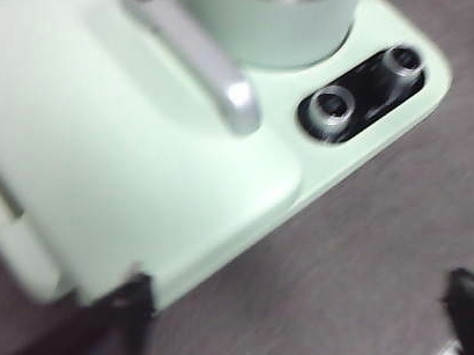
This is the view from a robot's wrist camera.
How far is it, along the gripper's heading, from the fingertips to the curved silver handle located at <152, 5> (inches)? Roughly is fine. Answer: 10
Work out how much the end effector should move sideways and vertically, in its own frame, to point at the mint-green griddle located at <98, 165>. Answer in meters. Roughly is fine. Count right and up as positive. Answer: (-0.13, -0.05)
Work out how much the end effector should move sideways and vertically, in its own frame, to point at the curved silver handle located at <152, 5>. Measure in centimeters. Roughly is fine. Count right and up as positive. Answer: (-10, 5)
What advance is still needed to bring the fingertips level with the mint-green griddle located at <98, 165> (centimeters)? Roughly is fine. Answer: 21
